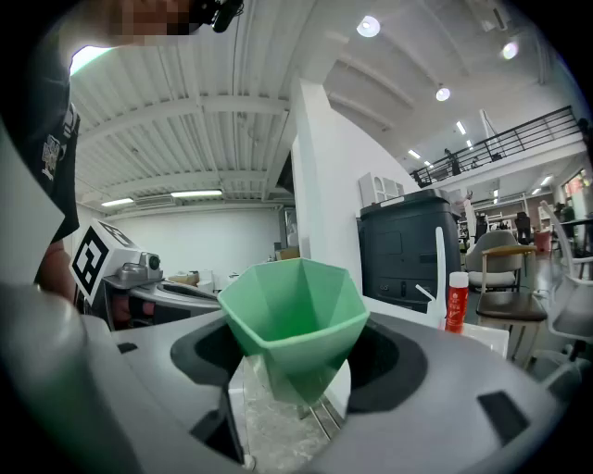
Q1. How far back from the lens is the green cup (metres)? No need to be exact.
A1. about 0.1 meters

